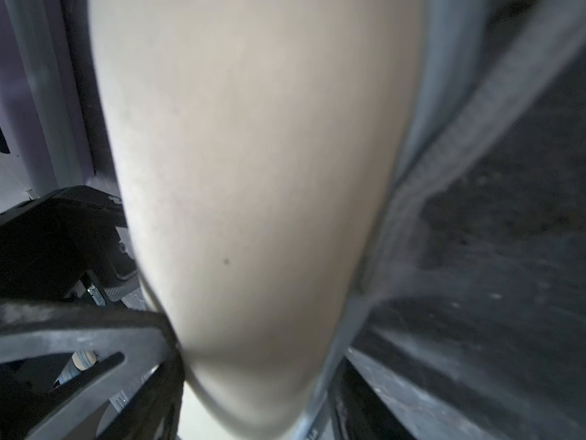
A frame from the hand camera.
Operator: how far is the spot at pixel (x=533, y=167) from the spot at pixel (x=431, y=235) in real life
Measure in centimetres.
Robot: I'd say 2.4 centimetres.
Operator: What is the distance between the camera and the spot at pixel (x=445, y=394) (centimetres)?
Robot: Roughly 9.3 centimetres from the viewpoint.
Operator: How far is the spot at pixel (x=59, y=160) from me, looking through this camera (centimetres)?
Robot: I'd say 15.2 centimetres.
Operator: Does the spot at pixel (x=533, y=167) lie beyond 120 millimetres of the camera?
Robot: Nope.
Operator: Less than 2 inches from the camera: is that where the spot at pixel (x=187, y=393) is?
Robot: Nope.
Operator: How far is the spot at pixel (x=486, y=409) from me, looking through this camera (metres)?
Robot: Its depth is about 0.087 metres.
